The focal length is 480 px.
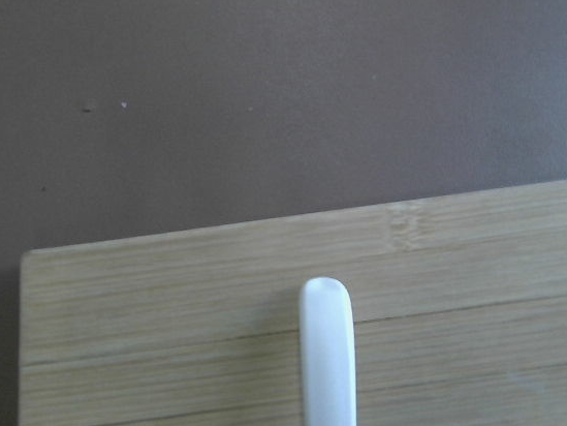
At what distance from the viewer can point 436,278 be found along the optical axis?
0.565 feet

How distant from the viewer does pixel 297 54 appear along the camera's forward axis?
0.216 m

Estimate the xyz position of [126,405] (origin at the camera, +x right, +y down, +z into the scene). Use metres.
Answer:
(-0.053, 0.066, 0.164)

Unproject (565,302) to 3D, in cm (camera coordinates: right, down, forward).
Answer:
(10.0, 3.2, 16.9)

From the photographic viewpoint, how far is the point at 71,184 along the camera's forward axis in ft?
0.668

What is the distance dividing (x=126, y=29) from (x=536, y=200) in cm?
19.2

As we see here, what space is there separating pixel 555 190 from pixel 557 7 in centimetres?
9.8

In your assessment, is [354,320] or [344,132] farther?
[344,132]

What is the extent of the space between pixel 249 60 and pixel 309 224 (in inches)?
3.41

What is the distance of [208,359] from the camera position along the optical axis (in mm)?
167

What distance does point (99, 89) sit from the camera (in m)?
0.214

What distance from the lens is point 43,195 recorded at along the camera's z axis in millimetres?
203

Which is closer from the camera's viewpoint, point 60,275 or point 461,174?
point 60,275

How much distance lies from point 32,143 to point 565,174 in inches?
8.99

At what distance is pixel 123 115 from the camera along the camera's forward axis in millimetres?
211

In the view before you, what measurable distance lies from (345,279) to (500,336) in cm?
5.7

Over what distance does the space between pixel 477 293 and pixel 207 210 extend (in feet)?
0.358

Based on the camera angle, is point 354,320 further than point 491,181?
No

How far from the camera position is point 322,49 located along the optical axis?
8.51 inches

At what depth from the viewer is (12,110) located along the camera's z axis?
21.3cm

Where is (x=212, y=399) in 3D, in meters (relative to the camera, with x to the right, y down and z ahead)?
(-0.024, 0.063, 0.164)
